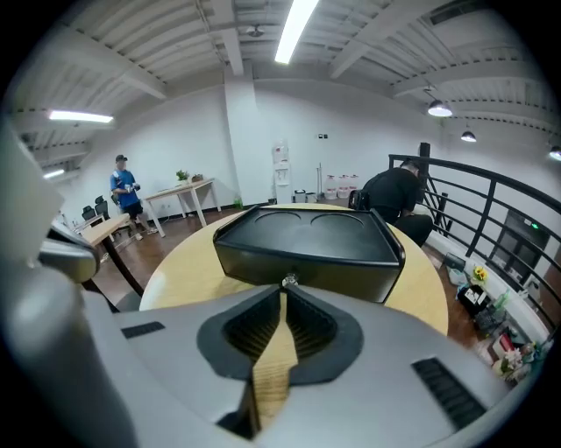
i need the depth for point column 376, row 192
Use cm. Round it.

94 centimetres

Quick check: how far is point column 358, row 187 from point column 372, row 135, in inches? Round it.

53 inches

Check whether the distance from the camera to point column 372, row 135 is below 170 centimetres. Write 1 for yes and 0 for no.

0

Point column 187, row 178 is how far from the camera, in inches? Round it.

85 inches

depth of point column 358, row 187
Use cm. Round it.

294 centimetres

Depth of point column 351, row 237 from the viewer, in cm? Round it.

15 centimetres

